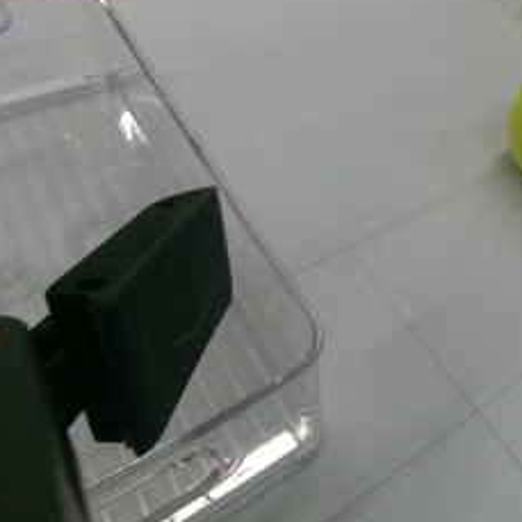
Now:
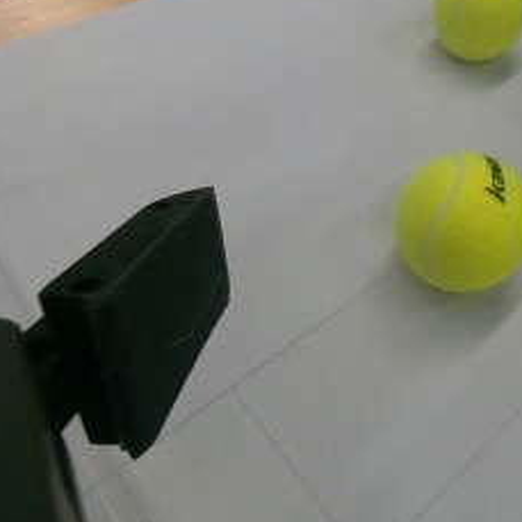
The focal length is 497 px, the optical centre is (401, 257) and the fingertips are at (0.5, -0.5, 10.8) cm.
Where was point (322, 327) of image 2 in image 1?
[432, 210]
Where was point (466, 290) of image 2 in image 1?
out of view
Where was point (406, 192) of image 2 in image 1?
out of view
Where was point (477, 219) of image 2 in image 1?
out of view
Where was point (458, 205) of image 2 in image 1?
out of view
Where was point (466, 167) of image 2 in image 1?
out of view
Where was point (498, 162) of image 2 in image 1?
out of view
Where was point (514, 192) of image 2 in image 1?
out of view
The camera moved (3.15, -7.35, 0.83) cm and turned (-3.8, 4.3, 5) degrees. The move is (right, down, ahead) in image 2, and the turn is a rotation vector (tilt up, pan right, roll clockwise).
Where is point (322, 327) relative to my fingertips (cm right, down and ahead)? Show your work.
Match in image 1: (432, 210)
Lens distortion: small
Without the rotation = (432, 210) rotated by (3.8, -4.3, -5) degrees = (389, 176)
Shift in y = 176 - 327 = -151 px
Pixels from centre = 176 - 257 = -81 px
Depth = (focal length × move down - pixels from centre × move ahead) / shift = (497 × (-7.35) - (-81) × 0.83) / (-151) = (-3652.95 - (-67.23)) / (-151) = -3585.72 / (-151) = 23.7 cm
Right of the camera = (x - centre x) × depth / focal length = (322 - 401) × 23.7 / 497 = -3.8 cm
Down from the camera = (y - centre y) × depth / focal length = (327 - 257) × 23.7 / 497 = 3.3 cm
From the fingertips = (right, down, depth) - fingertips = (-3.8, 3.3, 23.7) - (0.5, -0.5, 10.8) = (-4.3, 3.8, 12.9) cm
If I closed now, would that point be between the fingertips? no
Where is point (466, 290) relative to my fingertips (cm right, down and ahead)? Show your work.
Match in image 1: out of view, so can't triangulate
Depth ≈ 23.0 cm
Right of the camera = (x - centre x) × depth / focal length = (466 - 401) × 23.0 / 497 = 3.0 cm
Down from the camera = (y - centre y) × depth / focal length = (290 - 257) × 23.0 / 497 = 1.5 cm
From the fingertips = (right, down, depth) - fingertips = (3.0, 1.5, 23.0) - (0.5, -0.5, 10.8) = (2.5, 2.0, 12.2) cm
If I closed now, would that point be between the fingertips? no
